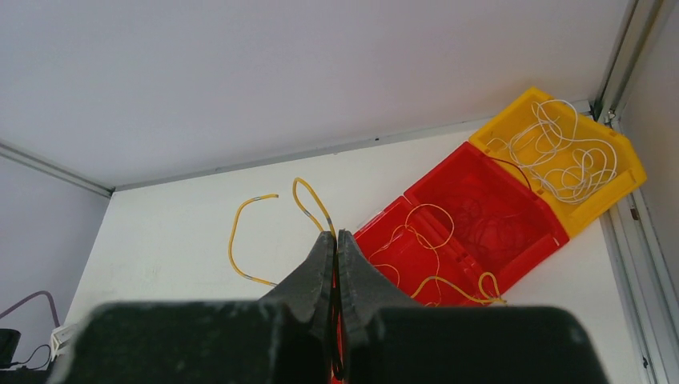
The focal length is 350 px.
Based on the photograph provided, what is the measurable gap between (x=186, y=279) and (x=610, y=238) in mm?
743

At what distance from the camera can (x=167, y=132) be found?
0.709m

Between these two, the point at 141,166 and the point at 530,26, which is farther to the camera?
the point at 141,166

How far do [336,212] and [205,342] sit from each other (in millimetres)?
604

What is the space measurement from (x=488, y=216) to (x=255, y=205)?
1.480 feet

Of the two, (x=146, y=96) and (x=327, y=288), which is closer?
(x=327, y=288)

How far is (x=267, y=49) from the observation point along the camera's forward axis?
0.494 metres

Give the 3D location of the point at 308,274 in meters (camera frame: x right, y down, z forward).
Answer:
(-0.009, 0.022, 0.094)

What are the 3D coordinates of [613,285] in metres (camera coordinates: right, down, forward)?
(0.345, 0.114, 0.431)

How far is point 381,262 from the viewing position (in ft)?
1.818

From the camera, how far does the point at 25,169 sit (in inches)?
33.31

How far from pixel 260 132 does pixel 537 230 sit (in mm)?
510

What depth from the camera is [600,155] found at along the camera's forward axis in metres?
0.452

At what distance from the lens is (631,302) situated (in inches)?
16.54

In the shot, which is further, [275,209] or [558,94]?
[275,209]

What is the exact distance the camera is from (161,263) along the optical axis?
0.773m

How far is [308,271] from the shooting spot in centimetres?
9.6

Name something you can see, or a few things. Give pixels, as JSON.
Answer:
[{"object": "yellow-orange cable", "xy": [234, 229]}]
